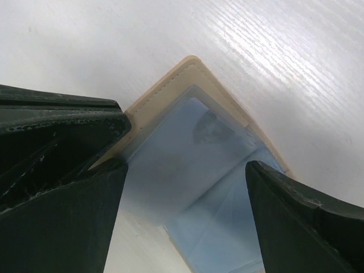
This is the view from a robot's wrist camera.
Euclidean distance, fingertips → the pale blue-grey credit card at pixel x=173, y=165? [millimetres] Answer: 9 millimetres
